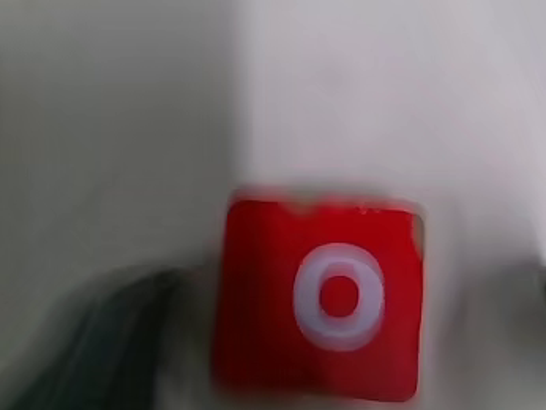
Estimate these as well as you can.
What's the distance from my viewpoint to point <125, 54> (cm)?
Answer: Approximately 11.5 cm.
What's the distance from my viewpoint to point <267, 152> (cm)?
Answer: Approximately 11.1 cm.
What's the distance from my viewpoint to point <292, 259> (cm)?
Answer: Approximately 9.4 cm.
